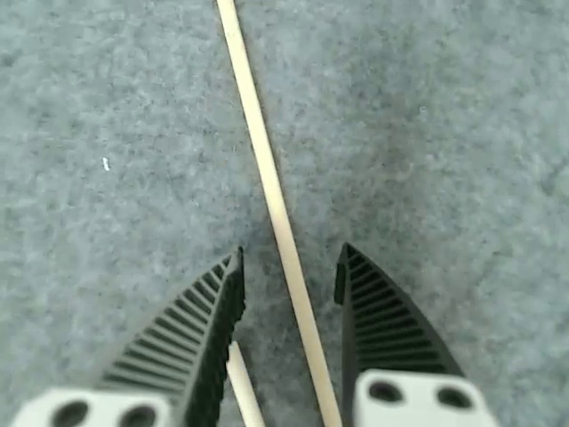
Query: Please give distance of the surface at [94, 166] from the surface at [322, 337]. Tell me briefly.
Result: The distance is about 3.8 in.
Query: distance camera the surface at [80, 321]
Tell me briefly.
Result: Looks like 5.0 in.
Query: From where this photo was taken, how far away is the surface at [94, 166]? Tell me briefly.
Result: 5.3 in.
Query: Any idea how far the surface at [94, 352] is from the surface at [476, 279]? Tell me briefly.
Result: I get 5.3 in.
